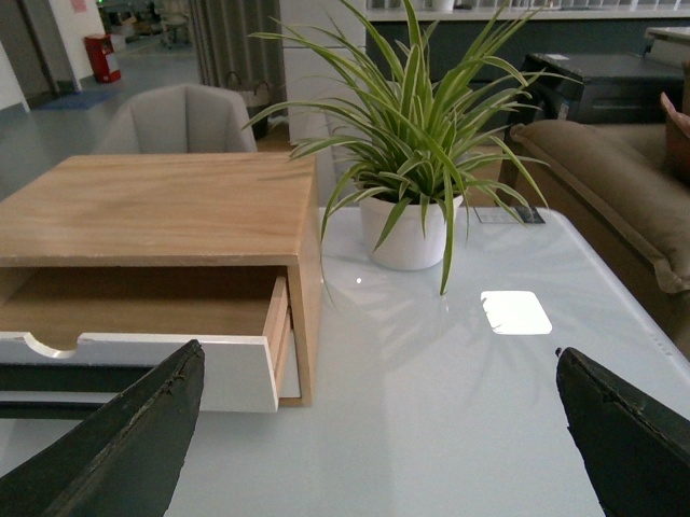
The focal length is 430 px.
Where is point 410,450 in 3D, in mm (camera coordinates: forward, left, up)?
(453, -69, -198)

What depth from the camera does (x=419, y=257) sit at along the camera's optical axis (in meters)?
0.694

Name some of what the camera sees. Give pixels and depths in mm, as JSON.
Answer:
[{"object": "potted spider plant", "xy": [415, 162], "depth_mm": 577}]

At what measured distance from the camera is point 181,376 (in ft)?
0.280

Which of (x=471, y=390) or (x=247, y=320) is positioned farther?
(x=471, y=390)

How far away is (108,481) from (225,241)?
335mm

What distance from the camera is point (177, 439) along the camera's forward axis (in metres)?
0.086

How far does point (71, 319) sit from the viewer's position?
0.426 metres

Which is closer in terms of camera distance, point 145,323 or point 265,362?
point 265,362

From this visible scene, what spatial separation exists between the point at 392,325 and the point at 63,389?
406 millimetres

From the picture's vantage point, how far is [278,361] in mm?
361

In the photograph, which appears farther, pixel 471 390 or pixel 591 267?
pixel 591 267

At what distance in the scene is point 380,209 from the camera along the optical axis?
642mm

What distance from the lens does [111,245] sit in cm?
38.7

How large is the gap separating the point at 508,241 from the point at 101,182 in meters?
0.673

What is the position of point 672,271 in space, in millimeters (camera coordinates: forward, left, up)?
(906, -697, -18)

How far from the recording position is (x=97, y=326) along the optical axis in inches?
16.38

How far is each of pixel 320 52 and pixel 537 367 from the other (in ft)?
1.719
